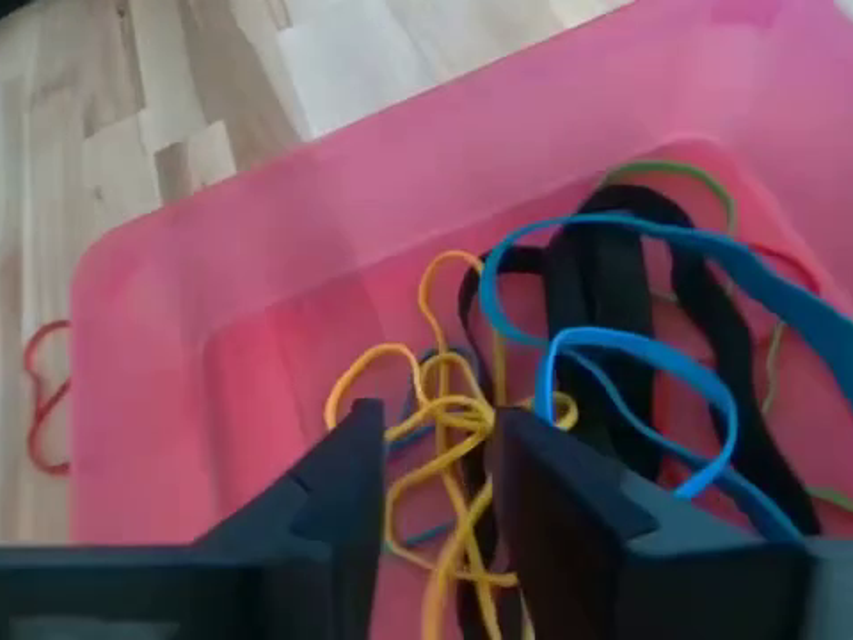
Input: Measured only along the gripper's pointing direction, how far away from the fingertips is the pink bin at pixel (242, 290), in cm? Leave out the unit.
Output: 13.9
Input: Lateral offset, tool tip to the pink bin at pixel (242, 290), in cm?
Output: 7.3 to the left
